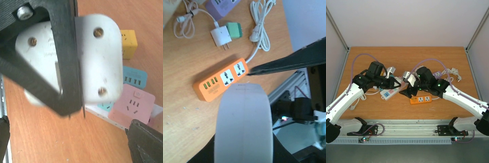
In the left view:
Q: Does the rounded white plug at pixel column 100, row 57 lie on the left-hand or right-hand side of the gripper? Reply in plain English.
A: The side of the gripper that the rounded white plug at pixel column 100, row 57 is on is the right.
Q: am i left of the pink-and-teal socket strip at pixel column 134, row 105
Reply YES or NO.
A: YES
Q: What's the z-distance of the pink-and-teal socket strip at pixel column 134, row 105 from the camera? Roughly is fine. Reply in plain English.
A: From the lens, the pink-and-teal socket strip at pixel column 134, row 105 is about 0.24 metres away.
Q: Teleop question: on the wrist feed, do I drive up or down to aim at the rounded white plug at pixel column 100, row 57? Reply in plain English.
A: Per the wrist feed, pointing the jaws at the rounded white plug at pixel column 100, row 57 needs a move up.
